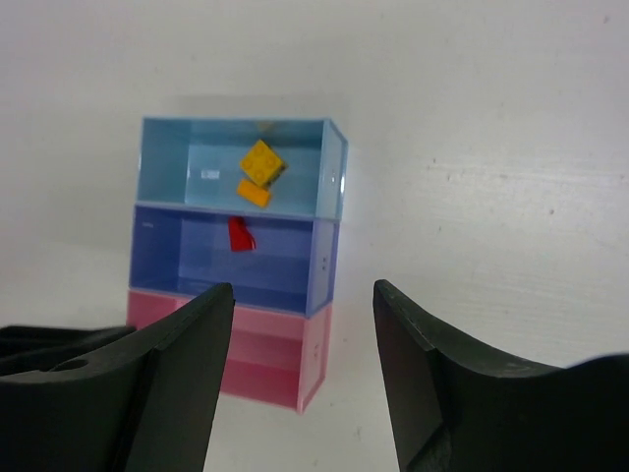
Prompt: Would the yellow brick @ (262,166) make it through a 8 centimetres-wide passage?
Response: yes

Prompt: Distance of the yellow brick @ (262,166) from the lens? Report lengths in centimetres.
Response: around 35.0 centimetres

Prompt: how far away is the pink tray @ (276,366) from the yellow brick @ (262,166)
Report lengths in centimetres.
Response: around 18.8 centimetres

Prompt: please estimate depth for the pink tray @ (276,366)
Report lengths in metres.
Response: around 0.370 metres

